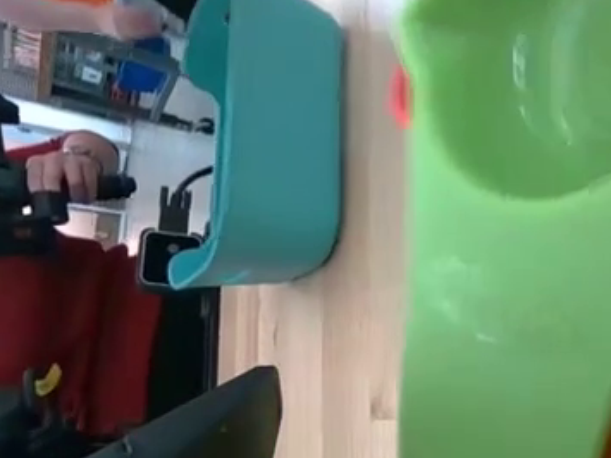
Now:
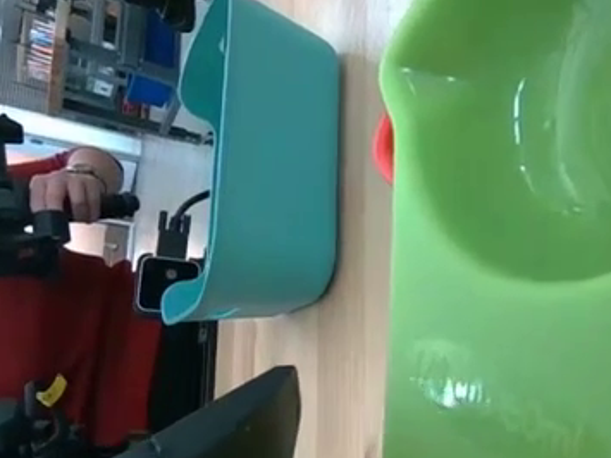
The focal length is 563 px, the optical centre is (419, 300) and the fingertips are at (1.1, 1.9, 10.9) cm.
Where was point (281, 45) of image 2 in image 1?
[284, 16]
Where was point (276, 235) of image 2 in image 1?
[284, 200]
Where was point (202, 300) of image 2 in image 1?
[211, 264]
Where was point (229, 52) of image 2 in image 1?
[233, 24]
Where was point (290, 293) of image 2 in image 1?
[295, 258]
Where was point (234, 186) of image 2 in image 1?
[243, 154]
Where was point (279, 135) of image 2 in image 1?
[286, 104]
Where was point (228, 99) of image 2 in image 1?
[233, 70]
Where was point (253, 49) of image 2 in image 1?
[258, 19]
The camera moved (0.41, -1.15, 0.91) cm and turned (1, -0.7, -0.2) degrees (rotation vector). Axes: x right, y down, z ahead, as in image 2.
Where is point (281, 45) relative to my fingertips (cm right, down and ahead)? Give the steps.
In image 1: (284, 16)
Lens distortion: small
Corrected for the turn = (284, 16) rotated by (-1, 0.7, 0.2) degrees = (293, 29)
Parallax in y = 29 - 45 = -16 px
Pixels from centre = 29 - 300 = -271 px
Depth = (focal length × move down - pixels from centre × move ahead) / parallax = (563 × (-1.15) - (-271) × 0.91) / (-16) = (-647.45 - (-246.61)) / (-16) = -400.84 / (-16) = 25.1 cm
Right of the camera = (x - centre x) × depth / focal length = (281 - 419) × 25.1 / 563 = -6.2 cm
Down from the camera = (y - centre y) × depth / focal length = (45 - 300) × 25.1 / 563 = -11.4 cm
Offset = (right, down, depth) - fingertips = (-6.2, -11.4, 25.1) - (1.1, 1.9, 10.9) = (-7.3, -13.3, 14.2) cm
Between the fingers? no
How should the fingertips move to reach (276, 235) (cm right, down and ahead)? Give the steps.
In image 1: (284, 200)
Lens distortion: small
Corrected for the turn = (284, 200) rotated by (-1, 0.7, 0.2) degrees = (292, 210)
Parallax in y = 210 - 235 = -25 px
Pixels from centre = 210 - 300 = -90 px
Depth = (focal length × move down - pixels from centre × move ahead) / parallax = (563 × (-1.15) - (-90) × 0.91) / (-25) = (-647.45 - (-81.9)) / (-25) = -565.55 / (-25) = 22.6 cm
Right of the camera = (x - centre x) × depth / focal length = (276 - 419) × 22.6 / 563 = -5.7 cm
Down from the camera = (y - centre y) × depth / focal length = (235 - 300) × 22.6 / 563 = -2.6 cm
Offset = (right, down, depth) - fingertips = (-5.7, -2.6, 22.6) - (1.1, 1.9, 10.9) = (-6.8, -4.5, 11.7) cm
Between the fingers? no
